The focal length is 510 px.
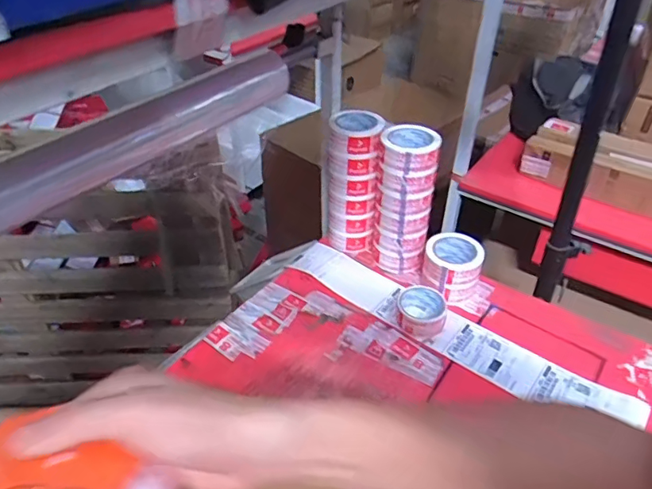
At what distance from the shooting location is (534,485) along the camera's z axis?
30.0cm

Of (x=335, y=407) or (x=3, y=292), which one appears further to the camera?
(x=3, y=292)

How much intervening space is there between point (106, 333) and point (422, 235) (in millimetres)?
1026

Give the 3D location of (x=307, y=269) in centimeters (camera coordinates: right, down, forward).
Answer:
(-3.8, 5.2, 105.0)

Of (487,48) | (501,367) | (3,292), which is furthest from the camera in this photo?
(3,292)

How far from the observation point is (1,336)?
1.52 m

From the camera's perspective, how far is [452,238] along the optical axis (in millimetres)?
1007

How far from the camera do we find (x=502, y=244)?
5.348ft

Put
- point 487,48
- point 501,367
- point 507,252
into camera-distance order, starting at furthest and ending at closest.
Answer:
point 507,252 > point 487,48 > point 501,367

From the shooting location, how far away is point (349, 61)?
2.78m

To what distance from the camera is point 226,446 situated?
269 mm

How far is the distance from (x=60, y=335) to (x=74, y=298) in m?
0.16

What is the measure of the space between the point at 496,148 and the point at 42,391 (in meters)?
1.63

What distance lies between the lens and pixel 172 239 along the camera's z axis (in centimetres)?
132.8

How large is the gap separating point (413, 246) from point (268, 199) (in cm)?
96.1

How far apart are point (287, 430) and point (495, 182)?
1.19 meters

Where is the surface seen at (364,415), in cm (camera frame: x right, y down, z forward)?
(2.2, 9.8, 29.1)

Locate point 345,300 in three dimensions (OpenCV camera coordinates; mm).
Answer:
(39, 110, 995)

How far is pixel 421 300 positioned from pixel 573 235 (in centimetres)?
51.0

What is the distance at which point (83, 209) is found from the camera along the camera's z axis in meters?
1.27

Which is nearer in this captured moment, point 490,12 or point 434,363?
point 434,363

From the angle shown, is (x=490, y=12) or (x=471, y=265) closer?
(x=471, y=265)

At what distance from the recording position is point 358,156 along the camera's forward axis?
95.9cm
